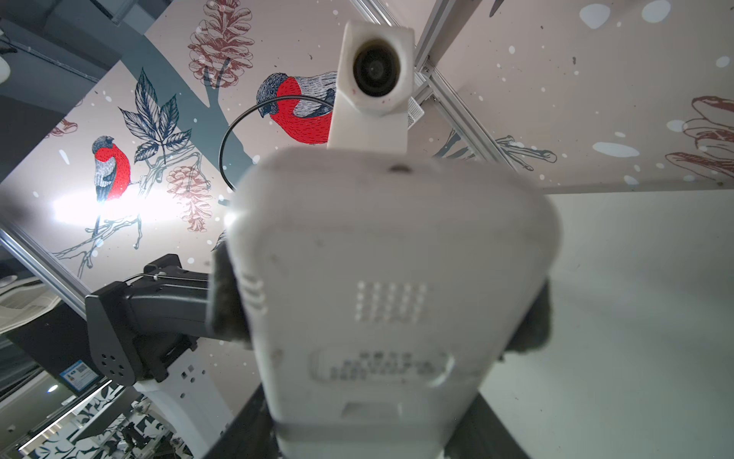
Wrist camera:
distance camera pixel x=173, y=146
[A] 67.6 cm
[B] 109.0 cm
[A]

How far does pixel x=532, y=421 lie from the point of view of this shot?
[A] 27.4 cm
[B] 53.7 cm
[A]

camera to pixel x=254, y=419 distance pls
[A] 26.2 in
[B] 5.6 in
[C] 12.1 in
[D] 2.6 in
[D]

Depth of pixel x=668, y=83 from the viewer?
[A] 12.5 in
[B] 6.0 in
[A]

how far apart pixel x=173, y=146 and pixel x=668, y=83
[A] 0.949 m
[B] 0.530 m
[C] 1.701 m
[A]

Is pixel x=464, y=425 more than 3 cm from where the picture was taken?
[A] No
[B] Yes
[B]

